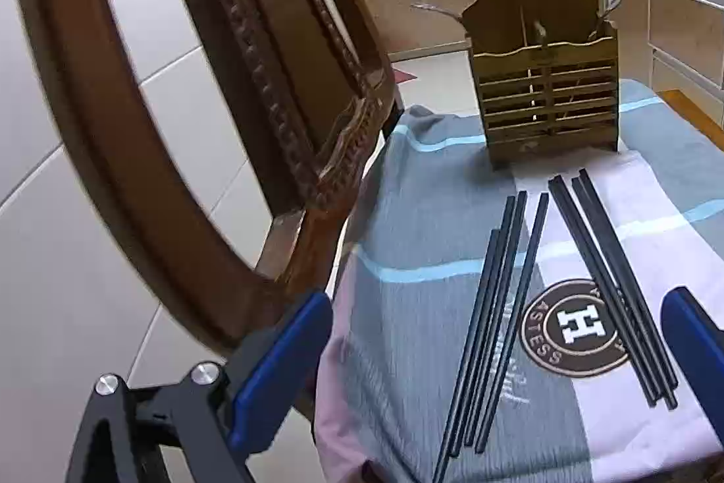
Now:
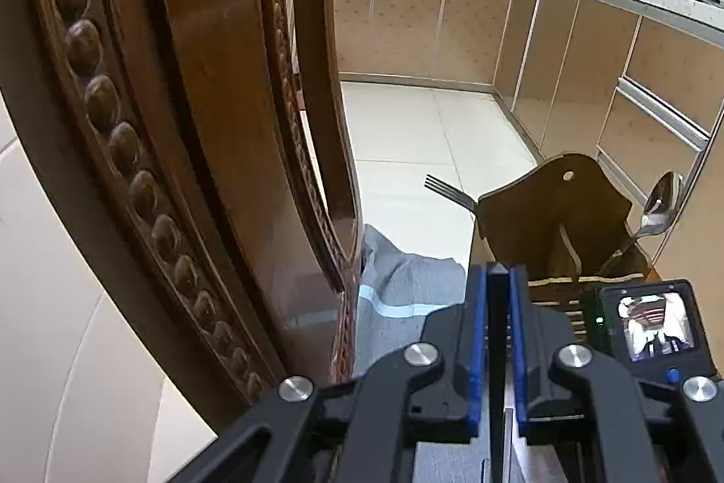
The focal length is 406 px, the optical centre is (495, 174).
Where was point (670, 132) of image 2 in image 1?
[700, 3]
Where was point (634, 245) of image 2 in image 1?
[605, 22]
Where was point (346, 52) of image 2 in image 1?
[407, 30]
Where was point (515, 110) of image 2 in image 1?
hidden
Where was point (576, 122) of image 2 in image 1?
[628, 32]
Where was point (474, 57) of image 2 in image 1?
hidden
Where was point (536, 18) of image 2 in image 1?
out of view
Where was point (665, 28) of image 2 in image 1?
out of view
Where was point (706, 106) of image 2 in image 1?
out of view
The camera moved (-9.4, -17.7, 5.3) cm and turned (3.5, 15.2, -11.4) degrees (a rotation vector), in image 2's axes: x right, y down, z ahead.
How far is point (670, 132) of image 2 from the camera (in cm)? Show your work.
In image 1: (700, 3)
Lens distortion: too large to triangulate
Estimated depth ~ 92.9 cm
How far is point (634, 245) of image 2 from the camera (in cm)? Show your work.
In image 1: (605, 22)
Lens distortion: too large to triangulate
Estimated depth ~ 34.5 cm
